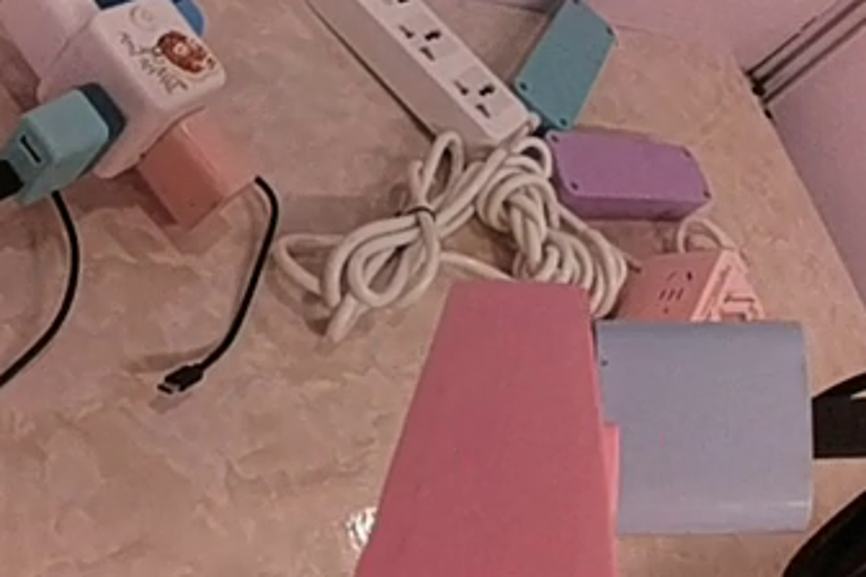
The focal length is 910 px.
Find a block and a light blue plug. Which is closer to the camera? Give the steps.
Block: at (493, 526), depth ≈ 10.4 cm
Light blue plug: at (707, 423), depth ≈ 16.6 cm
Comparison: 10.4 < 16.6
Closer to the camera: block
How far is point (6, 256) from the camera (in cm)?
37.0
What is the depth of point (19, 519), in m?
0.32
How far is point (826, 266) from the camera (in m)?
0.79
